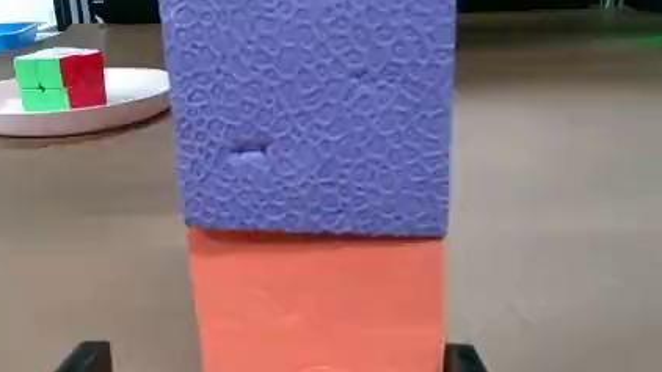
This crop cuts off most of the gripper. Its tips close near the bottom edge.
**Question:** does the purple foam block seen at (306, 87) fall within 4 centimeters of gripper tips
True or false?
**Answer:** False.

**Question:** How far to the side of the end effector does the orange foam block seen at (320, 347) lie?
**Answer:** Something like 0.4 inches right.

